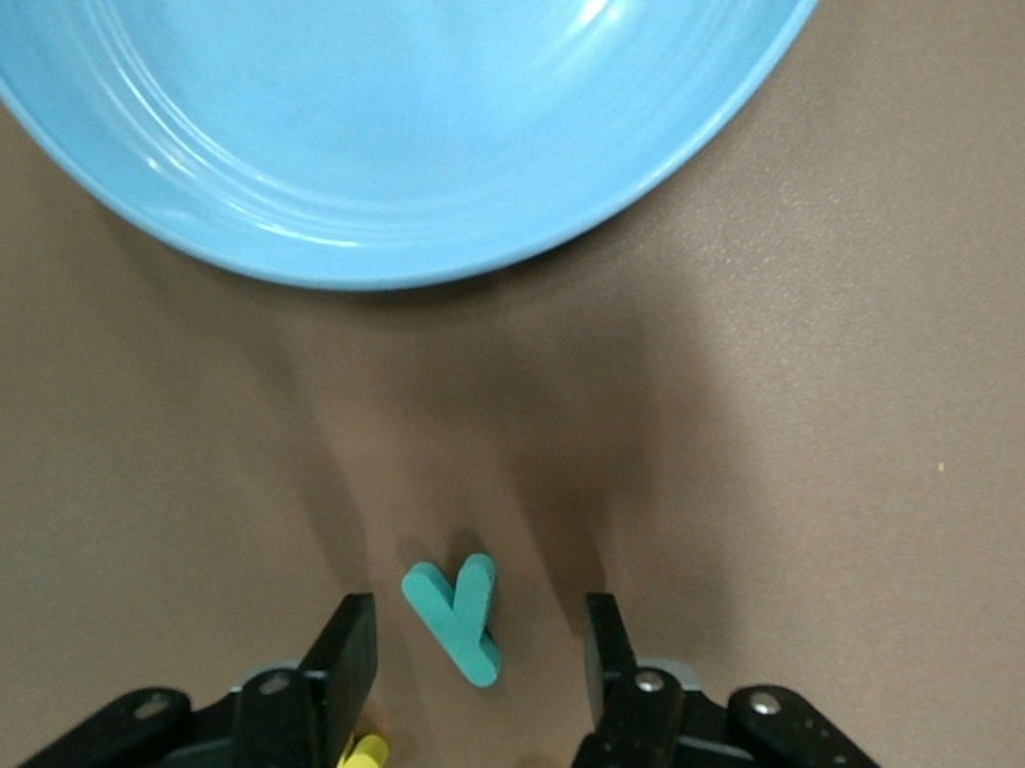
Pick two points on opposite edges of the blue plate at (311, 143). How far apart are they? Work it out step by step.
Actual size ≈ 13.8 cm
Opposite edges: (42, 144), (702, 144)
Apparent size = 702 - 42 = 660 px
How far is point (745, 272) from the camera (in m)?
0.140
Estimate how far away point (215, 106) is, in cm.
14.8
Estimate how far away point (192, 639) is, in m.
0.177
